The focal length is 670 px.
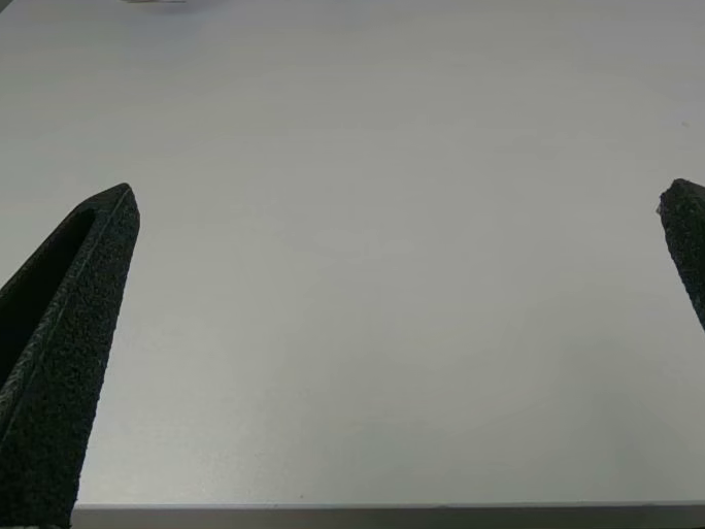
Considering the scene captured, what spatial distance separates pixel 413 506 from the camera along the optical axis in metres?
0.224

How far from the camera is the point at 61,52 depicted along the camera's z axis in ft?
1.491

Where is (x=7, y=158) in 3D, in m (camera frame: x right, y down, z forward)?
(-0.192, -0.059, 0.365)

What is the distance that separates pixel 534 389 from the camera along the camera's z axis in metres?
0.253

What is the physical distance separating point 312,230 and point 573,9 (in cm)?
29.8

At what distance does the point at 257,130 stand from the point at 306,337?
0.508 ft

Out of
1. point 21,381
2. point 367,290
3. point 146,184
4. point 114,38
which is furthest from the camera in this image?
point 114,38

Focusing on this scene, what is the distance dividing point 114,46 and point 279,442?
33.7cm

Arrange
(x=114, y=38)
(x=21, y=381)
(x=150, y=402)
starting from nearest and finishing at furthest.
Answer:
1. (x=21, y=381)
2. (x=150, y=402)
3. (x=114, y=38)

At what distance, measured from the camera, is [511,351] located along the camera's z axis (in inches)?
10.44

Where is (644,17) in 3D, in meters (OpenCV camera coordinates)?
(0.211, -0.179, 0.468)

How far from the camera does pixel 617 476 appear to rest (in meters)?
0.227

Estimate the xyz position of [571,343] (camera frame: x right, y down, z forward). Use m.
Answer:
(0.087, 0.031, 0.266)

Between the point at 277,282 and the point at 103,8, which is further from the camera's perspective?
the point at 103,8

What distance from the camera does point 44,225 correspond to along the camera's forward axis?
0.326m

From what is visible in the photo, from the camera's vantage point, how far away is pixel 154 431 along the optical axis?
245mm

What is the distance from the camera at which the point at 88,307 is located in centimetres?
9.8

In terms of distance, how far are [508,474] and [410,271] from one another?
0.327 ft

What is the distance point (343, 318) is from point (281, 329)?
0.085 feet

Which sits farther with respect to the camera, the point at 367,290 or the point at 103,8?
the point at 103,8

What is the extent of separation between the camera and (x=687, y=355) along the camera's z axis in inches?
10.26

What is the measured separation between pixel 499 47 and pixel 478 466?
30.4cm
